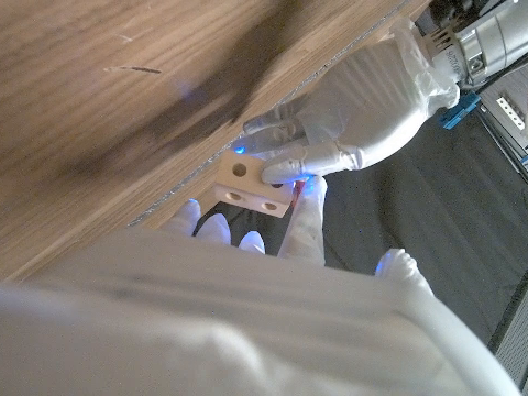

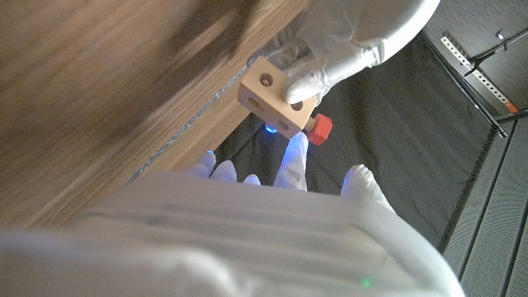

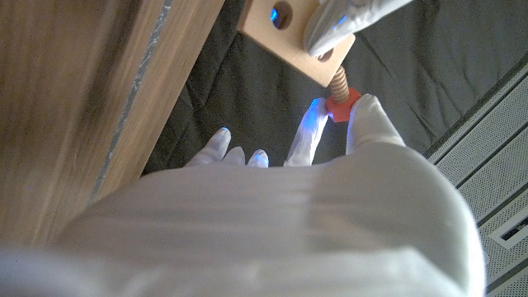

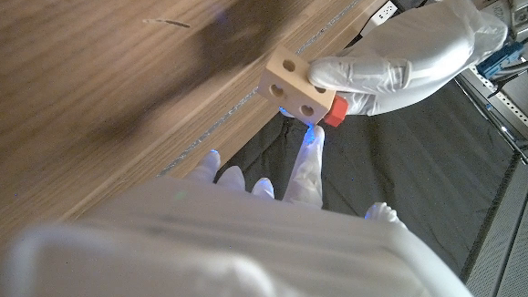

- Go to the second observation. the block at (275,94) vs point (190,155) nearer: block at (275,94)
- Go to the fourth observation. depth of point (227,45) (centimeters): 21.4
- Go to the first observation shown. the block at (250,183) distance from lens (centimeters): 18.9
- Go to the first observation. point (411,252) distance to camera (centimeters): 67.5
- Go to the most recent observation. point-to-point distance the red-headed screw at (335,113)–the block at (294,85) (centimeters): 4.1
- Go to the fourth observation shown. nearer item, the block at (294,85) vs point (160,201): point (160,201)
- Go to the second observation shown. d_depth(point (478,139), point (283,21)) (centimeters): 44.8
